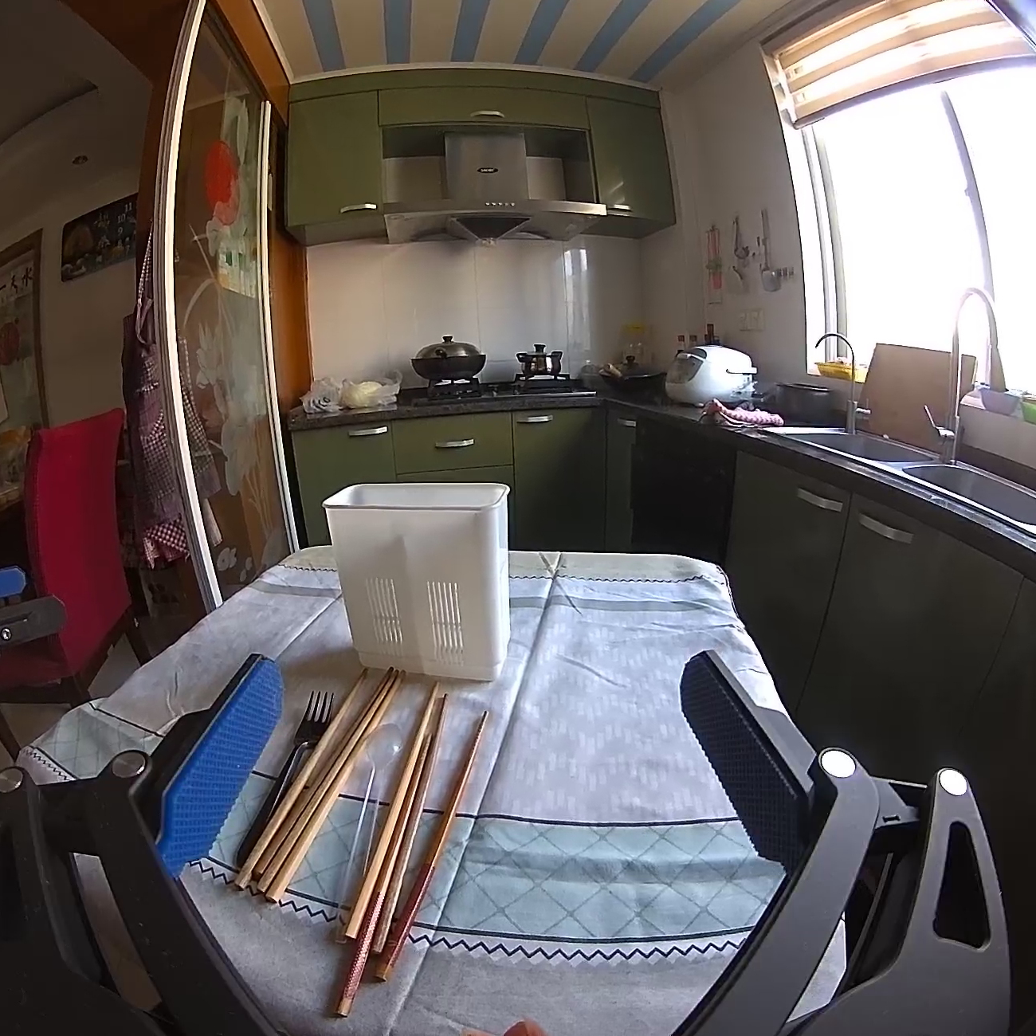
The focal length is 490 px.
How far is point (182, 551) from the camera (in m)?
1.322
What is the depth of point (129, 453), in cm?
112.7
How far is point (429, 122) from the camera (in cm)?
155.9
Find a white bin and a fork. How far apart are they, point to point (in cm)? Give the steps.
White bin: at (424, 570), depth ≈ 37.0 cm
Fork: at (318, 714), depth ≈ 36.3 cm
Gap across the image ≈ 14.8 cm
Depth gap = 37.0 − 36.3 = 0.7 cm
Straight-line distance = √(gap across the image² + depth gap²) = √(14.8² + 0.7²) = 14.8 cm
